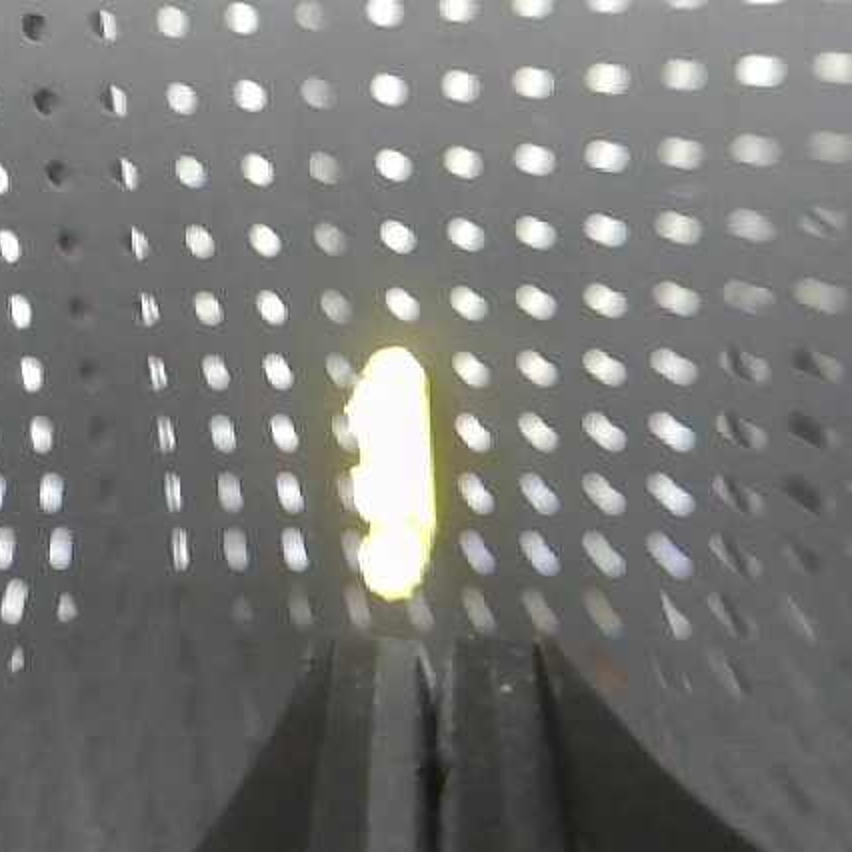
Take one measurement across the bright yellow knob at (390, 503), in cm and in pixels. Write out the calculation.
Physical size ≈ 5.9 cm
Edges: (382, 349), (396, 601)
Size in pixels = √((396 - 382)² + (601 - 349)²) = 252 px
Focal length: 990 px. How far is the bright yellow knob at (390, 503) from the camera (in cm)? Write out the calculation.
Distance from the camera = focal length · physical size / size in pixels = 990 · 5.9 / 252 = 23.2 cm
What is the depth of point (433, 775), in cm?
8.5
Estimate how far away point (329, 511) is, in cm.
24.9
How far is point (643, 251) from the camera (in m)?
0.22
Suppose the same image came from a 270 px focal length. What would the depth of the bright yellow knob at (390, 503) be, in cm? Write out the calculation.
Distance from the camera = focal length · physical size / size in pixels = 270 · 5.9 / 252 = 6.3 cm
